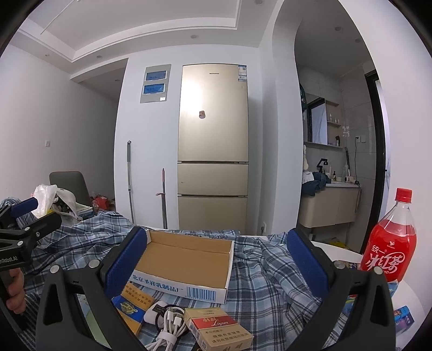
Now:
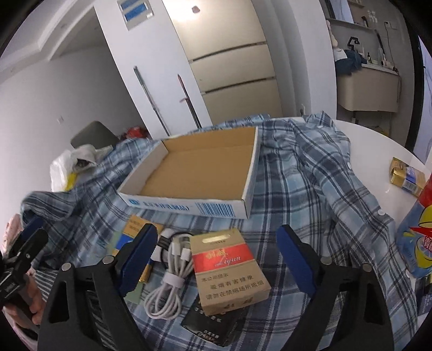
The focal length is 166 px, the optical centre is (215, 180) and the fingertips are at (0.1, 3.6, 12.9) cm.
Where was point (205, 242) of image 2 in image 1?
[199, 312]
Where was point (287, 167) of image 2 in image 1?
[253, 273]
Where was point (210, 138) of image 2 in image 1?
[192, 241]
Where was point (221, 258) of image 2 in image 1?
[214, 322]
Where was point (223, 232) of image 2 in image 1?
[208, 309]
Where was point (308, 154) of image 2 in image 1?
[270, 263]
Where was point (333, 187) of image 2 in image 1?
[288, 283]
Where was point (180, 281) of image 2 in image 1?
[174, 339]
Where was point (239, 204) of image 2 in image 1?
[223, 292]
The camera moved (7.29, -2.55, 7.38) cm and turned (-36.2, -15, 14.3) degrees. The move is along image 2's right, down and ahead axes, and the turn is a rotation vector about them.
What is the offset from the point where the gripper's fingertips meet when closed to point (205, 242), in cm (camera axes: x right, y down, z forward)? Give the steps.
Match in image 1: (199, 312)
Lens distortion: too large to triangulate
Depth ≈ 16.5 cm
Right of the camera ≈ -1.1 cm
Down from the camera ≈ 6.5 cm
Offset = (right, down, depth) - fingertips = (-1.1, 6.5, 16.5) - (0.1, 3.6, 12.9) = (-1.2, 2.9, 3.6) cm
Between the fingers? no
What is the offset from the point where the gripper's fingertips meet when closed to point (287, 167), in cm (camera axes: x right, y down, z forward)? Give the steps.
Match in image 1: (253, 273)
Lens distortion: too large to triangulate
Depth ≈ 24.6 cm
Right of the camera ≈ 11.4 cm
Down from the camera ≈ -2.0 cm
Offset = (right, down, depth) - fingertips = (11.4, -2.0, 24.6) - (0.1, 3.6, 12.9) = (11.3, -5.6, 11.7) cm
Between the fingers? no
